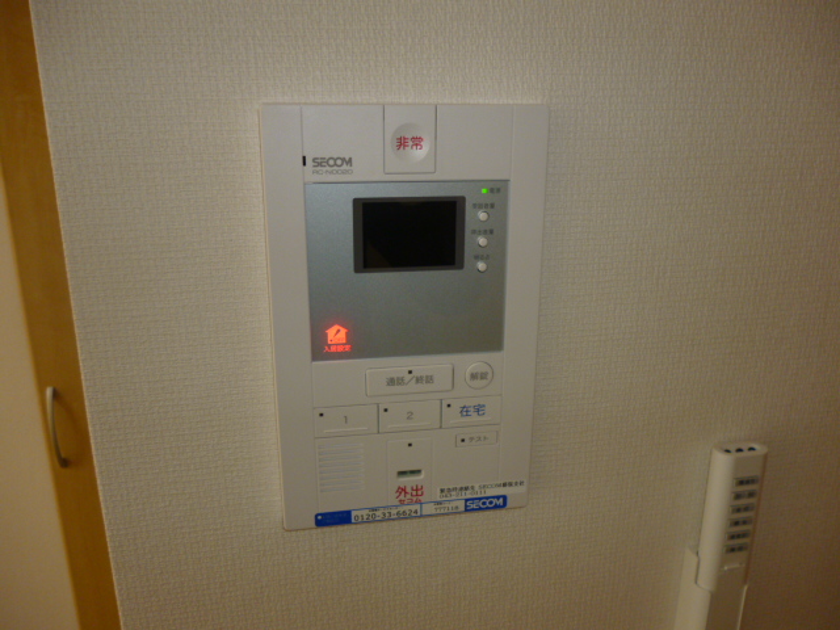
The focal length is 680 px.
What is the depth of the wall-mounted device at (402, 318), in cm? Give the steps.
Edges: (402, 104), (402, 519)
Real span ≈ 28.0 cm
Span in pixels = 519 − 104 = 415 px
Distance from the camera = focal length × real span / span in pixels = 680 × 28.0 / 415 = 45.9 cm
